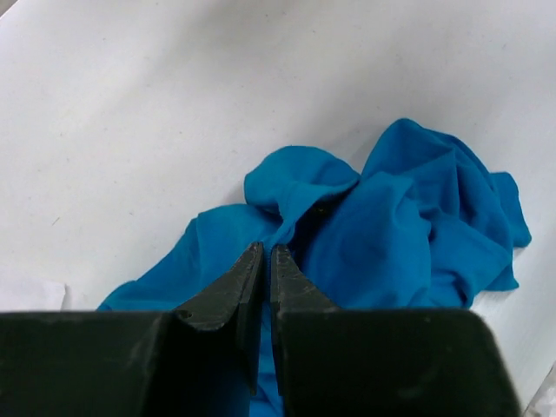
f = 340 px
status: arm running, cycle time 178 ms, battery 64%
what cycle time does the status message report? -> the cycle time is 178 ms.
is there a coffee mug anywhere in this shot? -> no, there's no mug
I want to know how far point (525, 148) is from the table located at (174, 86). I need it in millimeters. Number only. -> 356
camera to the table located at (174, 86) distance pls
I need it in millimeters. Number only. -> 372
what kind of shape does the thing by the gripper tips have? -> it's an irregular, crumpled heap with lots of folds.
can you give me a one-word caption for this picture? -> fabric
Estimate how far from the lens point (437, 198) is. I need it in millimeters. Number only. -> 264
